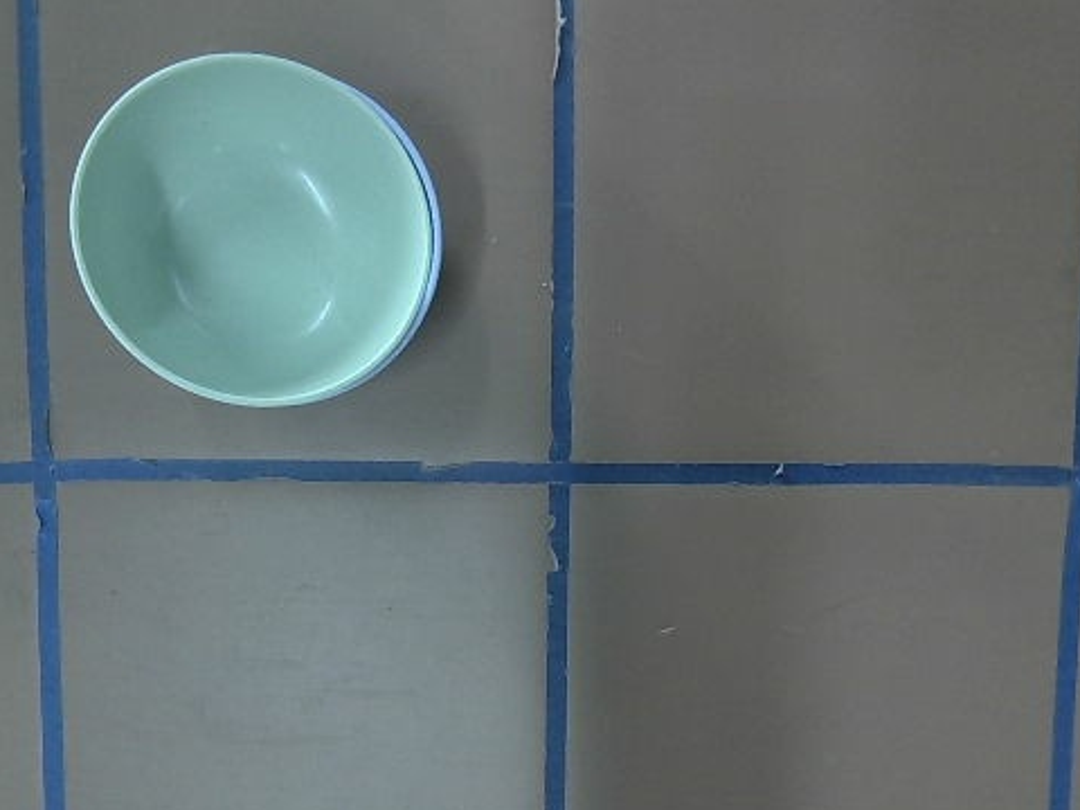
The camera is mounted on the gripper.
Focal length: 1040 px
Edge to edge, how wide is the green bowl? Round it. approx. 0.14 meters
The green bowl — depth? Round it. approx. 0.46 meters
